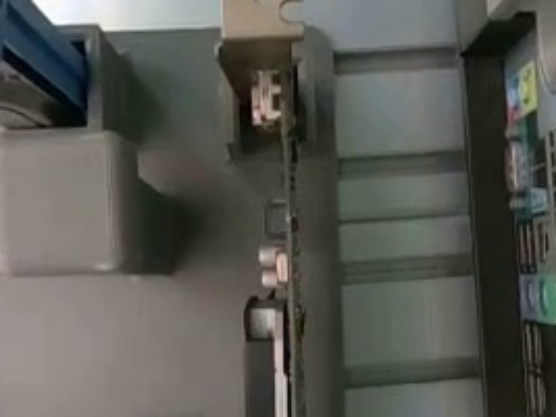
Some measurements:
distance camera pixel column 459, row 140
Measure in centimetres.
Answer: 31.4 cm
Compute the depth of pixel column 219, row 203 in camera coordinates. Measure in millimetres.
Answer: 309 mm
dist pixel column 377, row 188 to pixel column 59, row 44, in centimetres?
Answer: 12.8 cm
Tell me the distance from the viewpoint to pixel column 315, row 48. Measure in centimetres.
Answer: 31.5 cm
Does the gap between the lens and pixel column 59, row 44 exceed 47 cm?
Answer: No
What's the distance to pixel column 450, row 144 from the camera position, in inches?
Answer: 12.4 in
